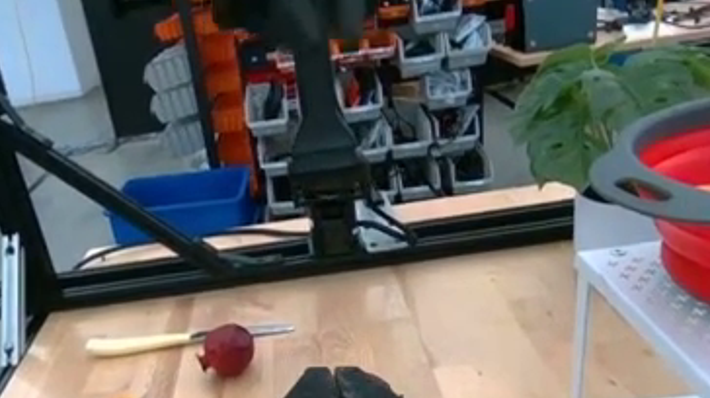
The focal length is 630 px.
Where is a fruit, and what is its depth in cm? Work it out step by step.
Position in the image: (229, 340)
Edges: (203, 340), (250, 359)
Span in the image = √((250 − 203)² + (359 − 340)²) = 51 px
Physical span ≈ 4.7 cm
Distance = focal length × physical span / span in the image = 630 × 4.7 / 51 = 58.1 cm
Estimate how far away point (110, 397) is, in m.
0.593
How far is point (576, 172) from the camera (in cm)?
55.4
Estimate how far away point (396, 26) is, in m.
2.167
